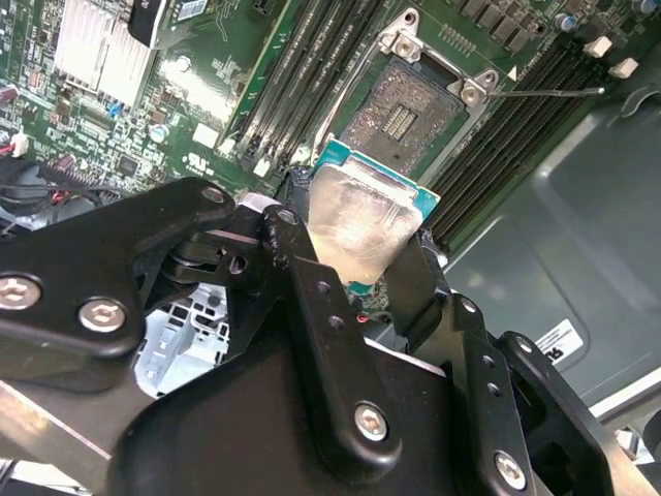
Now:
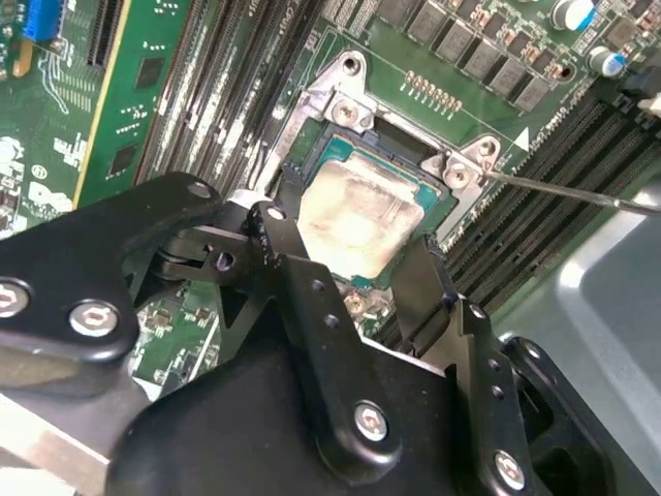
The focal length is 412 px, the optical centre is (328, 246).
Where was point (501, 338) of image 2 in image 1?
[494, 222]
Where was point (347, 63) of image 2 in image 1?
[407, 17]
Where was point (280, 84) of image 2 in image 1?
[365, 28]
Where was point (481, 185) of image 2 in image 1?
[485, 103]
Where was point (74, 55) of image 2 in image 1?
[240, 2]
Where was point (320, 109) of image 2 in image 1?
[388, 45]
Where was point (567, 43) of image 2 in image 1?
[541, 10]
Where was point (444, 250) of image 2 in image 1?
[458, 152]
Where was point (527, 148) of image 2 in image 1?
[515, 79]
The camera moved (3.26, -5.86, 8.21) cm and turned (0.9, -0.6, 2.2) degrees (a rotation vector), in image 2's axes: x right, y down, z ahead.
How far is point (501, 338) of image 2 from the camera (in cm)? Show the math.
In image 1: (494, 222)
Lens distortion: small
Corrected for the turn = (494, 222) rotated by (-0.9, 0.6, -2.2) degrees = (498, 222)
Disparity in y = 222 - 338 = -116 px
Pixels from centre = 222 - 246 = -24 px
Depth = (focal length * move down - pixels from centre * move ahead) / disparity = (412 * (-5.86) - (-24) * 8.21) / (-116) = (-2414.32 - (-197.04)) / (-116) = -2217.28 / (-116) = 19.1 cm
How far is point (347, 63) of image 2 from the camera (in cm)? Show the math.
In image 1: (407, 17)
Lens distortion: small
Corrected for the turn = (407, 17) rotated by (-0.9, 0.6, -2.2) degrees = (402, 22)
Disparity in x = 402 - 347 = 55 px
Pixels from centre = 402 - 328 = 74 px
Depth = (focal length * move right - pixels from centre * move ahead) / disparity = (412 * 3.26 - 74 * 8.21) / 55 = (1343.12 - 607.54) / 55 = 735.58 / 55 = 13.4 cm
